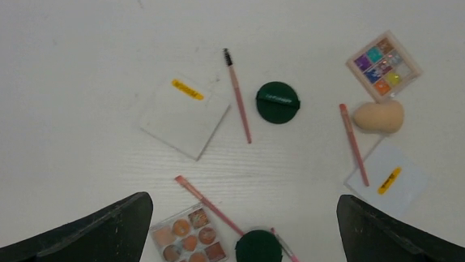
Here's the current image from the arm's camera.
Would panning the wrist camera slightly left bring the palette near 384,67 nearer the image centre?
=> No.
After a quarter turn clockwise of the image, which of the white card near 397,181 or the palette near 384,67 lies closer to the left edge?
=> The white card.
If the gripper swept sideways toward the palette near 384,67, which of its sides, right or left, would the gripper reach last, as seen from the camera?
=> Right.
